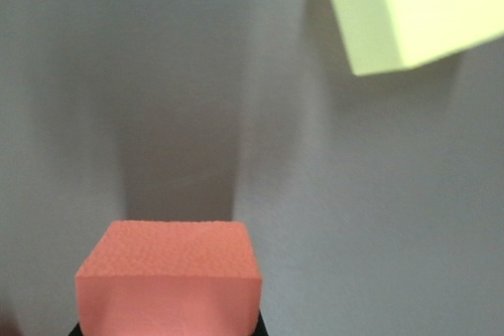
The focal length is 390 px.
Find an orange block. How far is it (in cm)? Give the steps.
Pixel: (168, 290)
Edge pixels: (79, 321), (256, 321)
Size in pixels = 256 - 79 = 177 px
True size: about 5.7 cm
Distance from the camera = focal length * true size / size in pixels = 390 * 5.7 / 177 = 12.6 cm
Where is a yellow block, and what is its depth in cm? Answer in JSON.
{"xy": [412, 5], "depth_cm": 13.5}
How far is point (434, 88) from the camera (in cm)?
19.7
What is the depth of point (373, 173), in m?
0.209
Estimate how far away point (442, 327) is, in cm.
22.7
